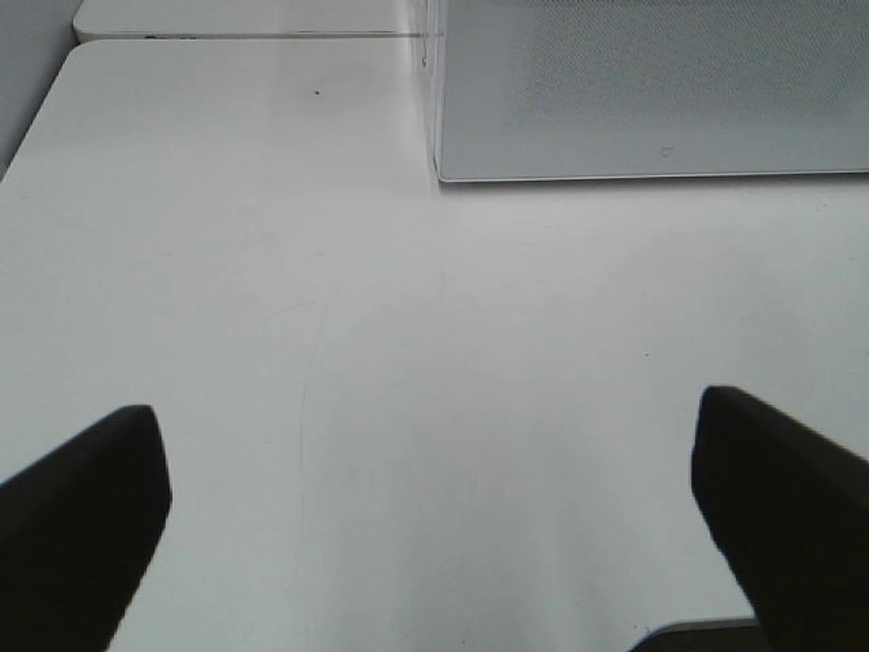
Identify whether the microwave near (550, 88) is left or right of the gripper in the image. right
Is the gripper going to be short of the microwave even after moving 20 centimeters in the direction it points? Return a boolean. true
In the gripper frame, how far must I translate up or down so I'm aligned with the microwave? up: 4.1 centimeters
